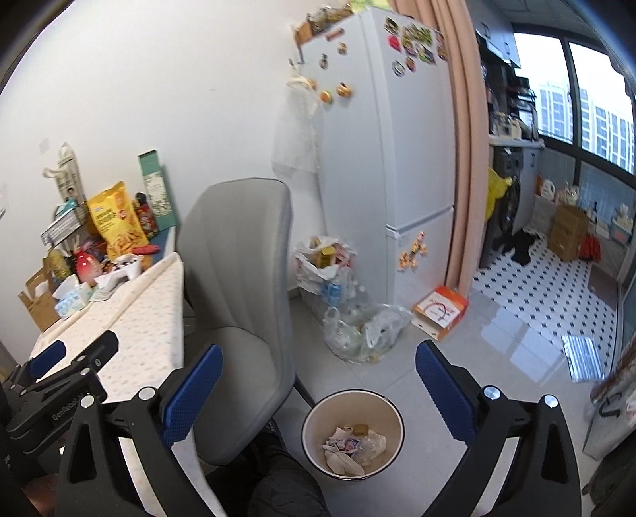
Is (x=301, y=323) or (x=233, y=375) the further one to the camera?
(x=301, y=323)

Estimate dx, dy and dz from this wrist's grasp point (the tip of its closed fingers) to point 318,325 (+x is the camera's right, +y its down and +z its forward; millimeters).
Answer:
(3, 256, 1199)

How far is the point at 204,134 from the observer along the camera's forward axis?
34.34 inches

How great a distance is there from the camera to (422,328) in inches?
46.40

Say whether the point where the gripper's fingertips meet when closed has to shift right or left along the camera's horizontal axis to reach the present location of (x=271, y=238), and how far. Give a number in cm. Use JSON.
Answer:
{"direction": "left", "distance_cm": 9.3}

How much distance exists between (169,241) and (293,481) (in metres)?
0.836

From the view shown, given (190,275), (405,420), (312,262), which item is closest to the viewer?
(190,275)

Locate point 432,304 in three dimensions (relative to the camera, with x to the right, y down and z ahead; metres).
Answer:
(0.599, 0.162, 1.170)

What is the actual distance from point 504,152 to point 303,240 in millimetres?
1349

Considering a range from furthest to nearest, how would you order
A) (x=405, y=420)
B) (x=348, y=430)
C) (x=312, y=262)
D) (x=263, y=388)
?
(x=312, y=262), (x=405, y=420), (x=348, y=430), (x=263, y=388)

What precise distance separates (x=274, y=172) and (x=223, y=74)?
569mm

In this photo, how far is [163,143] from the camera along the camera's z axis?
798 millimetres

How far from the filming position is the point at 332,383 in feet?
3.329

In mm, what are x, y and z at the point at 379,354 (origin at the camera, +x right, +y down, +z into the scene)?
(280, 373, 1056)

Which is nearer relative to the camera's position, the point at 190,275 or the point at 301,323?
the point at 190,275

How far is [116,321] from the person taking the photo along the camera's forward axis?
16.55 inches

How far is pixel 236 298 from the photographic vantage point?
2.383ft

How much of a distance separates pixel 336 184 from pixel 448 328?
89.6cm

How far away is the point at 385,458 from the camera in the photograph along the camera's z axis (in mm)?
563

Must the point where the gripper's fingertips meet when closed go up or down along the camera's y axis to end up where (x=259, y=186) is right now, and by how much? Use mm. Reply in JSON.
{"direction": "up", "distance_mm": 246}

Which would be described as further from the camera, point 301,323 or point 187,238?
point 301,323

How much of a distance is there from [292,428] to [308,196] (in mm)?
1118

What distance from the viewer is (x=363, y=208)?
0.997 meters

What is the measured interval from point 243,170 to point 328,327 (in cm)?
81.8

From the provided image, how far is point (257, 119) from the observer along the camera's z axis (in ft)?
3.111

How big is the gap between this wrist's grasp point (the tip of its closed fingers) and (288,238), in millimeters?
381

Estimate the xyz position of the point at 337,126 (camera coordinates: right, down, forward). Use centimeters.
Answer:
(8.1, -59.8, 87.1)
